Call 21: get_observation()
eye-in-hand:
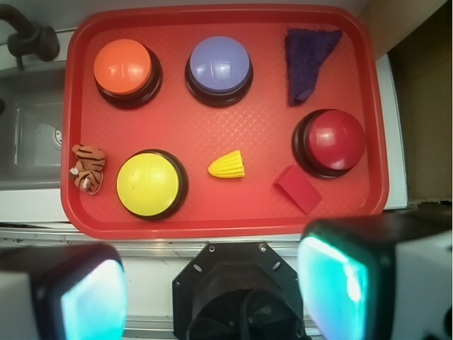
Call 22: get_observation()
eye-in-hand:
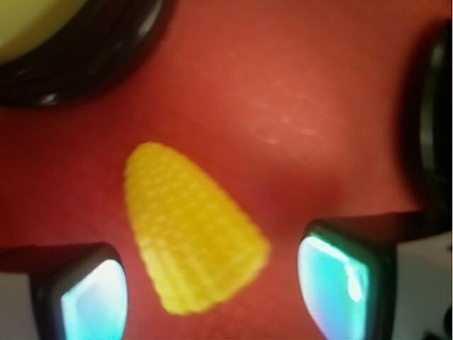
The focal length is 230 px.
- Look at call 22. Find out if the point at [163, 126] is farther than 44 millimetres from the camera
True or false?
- true
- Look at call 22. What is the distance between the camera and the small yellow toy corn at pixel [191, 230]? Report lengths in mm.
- 68 millimetres
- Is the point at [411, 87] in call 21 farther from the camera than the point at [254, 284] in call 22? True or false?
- true
